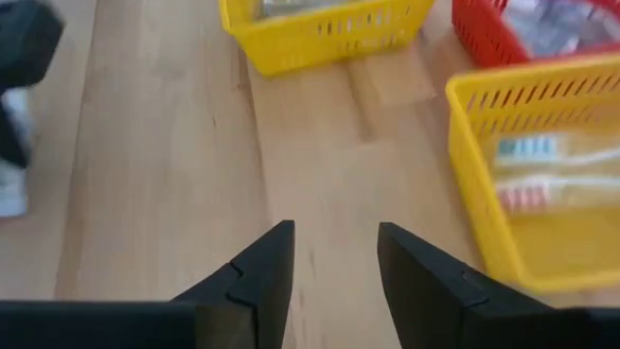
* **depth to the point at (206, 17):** 31cm
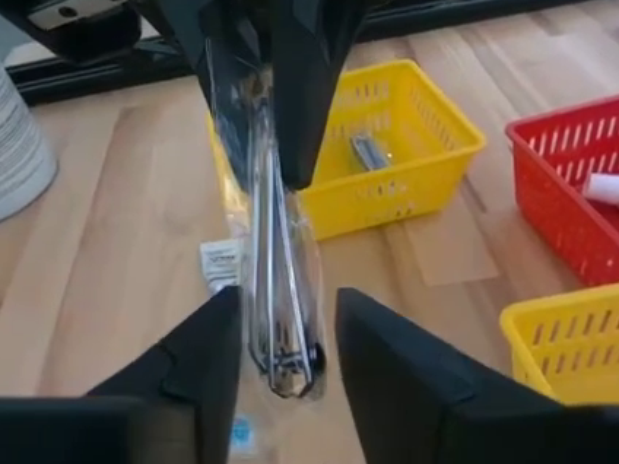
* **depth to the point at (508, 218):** 31cm
